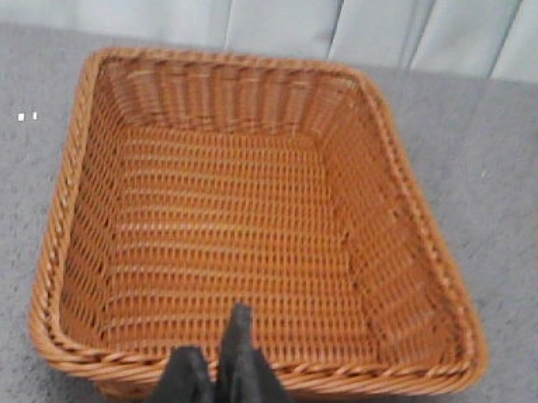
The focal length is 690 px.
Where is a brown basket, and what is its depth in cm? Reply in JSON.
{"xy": [225, 180], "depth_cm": 54.8}
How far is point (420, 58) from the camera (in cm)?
76.7
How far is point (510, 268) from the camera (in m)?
0.529
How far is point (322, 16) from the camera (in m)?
0.731
